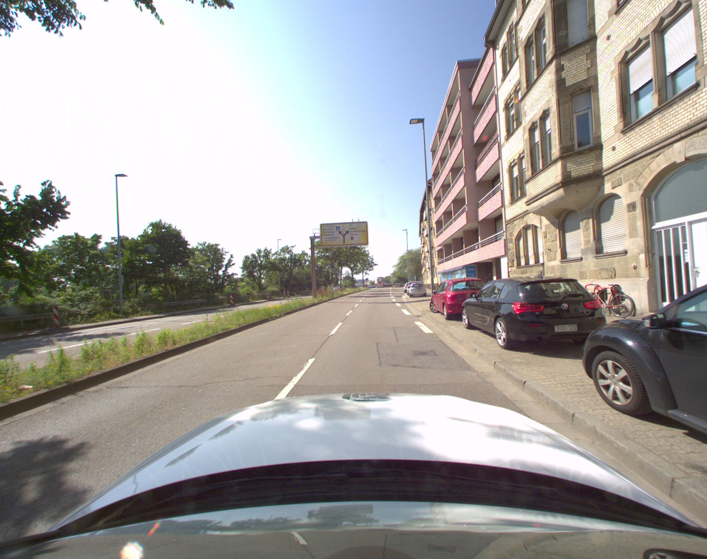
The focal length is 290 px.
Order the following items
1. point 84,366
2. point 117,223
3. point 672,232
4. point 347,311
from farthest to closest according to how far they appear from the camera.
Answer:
1. point 117,223
2. point 347,311
3. point 672,232
4. point 84,366

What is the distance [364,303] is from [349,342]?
661 inches

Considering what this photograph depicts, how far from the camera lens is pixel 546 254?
12340 millimetres

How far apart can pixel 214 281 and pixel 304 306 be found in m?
24.6

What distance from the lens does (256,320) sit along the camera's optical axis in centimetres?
1268

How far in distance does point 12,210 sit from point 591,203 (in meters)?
24.3

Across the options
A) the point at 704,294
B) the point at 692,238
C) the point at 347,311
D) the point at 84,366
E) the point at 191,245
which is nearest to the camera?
the point at 704,294

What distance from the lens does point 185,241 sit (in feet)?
94.1

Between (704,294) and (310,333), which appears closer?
(704,294)

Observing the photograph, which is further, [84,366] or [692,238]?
[692,238]

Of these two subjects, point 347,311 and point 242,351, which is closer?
point 242,351

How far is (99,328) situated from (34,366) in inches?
518

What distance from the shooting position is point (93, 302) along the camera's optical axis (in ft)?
66.7

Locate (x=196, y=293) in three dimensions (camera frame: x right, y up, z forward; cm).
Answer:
(-1807, -161, 3425)

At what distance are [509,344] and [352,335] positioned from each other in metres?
4.41

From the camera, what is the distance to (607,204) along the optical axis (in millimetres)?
9148

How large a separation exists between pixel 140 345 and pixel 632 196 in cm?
1323

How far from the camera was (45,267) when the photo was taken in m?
18.7

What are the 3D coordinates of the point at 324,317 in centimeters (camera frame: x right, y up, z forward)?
(-137, -183, 1421)

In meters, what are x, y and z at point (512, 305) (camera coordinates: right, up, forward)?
(3.06, -0.50, 5.52)

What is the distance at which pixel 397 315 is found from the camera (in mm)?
14135

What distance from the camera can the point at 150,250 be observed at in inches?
1069

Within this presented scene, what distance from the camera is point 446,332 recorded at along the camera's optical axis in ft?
28.2
